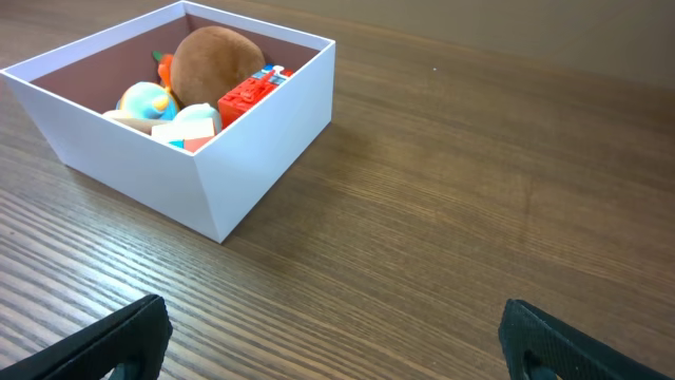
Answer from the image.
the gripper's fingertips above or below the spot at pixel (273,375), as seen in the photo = above
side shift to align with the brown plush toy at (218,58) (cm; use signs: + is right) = -11
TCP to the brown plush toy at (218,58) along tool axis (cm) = 27
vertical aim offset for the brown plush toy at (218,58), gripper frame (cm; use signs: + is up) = 5
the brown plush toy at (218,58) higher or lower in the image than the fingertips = higher
